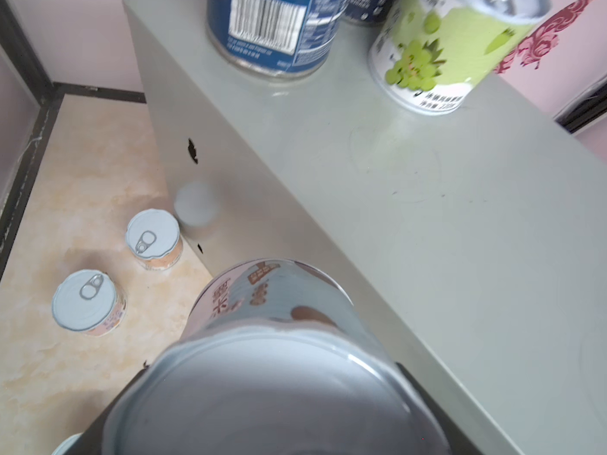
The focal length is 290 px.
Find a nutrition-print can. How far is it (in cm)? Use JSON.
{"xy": [272, 14], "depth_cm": 14.7}
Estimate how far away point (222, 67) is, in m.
0.178
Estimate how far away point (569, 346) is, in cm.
14.5
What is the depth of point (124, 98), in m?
0.592
